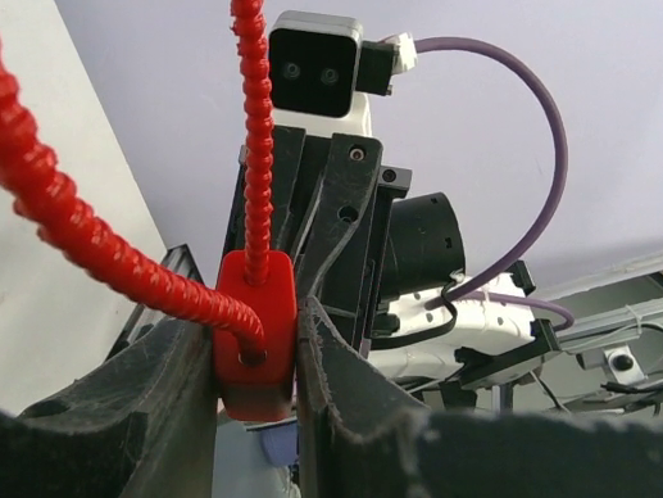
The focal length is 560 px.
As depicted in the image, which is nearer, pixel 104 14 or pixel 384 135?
pixel 104 14

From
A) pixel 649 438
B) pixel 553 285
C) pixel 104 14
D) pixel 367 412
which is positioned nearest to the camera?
pixel 649 438

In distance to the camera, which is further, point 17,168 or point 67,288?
point 67,288

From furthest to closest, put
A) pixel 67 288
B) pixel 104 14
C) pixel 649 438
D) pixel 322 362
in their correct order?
1. pixel 104 14
2. pixel 67 288
3. pixel 322 362
4. pixel 649 438

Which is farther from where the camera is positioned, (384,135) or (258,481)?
(258,481)

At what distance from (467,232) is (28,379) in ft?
2.176

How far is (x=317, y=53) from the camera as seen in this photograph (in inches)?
9.88

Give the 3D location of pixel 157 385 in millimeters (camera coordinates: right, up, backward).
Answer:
(-27, -21, -82)

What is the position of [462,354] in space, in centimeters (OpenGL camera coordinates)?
(12.1, -10.0, -54.0)

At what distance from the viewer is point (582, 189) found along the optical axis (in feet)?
2.863

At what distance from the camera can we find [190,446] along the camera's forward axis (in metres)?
0.100

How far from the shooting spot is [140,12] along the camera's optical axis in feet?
2.218

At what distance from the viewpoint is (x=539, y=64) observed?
30.58 inches

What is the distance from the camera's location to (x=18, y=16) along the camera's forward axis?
527mm

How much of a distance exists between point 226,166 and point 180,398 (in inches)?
27.67

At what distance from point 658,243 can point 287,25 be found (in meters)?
0.875

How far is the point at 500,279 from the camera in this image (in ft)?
1.709

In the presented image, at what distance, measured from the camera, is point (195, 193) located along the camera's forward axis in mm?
780

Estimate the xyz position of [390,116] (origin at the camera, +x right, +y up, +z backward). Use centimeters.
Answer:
(8.0, 18.5, -78.2)

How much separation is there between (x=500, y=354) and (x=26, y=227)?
44.3 cm

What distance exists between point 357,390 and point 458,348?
46.6 cm

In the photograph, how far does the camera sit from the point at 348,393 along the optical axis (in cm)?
8.2

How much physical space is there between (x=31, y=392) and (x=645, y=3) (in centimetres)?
84.6
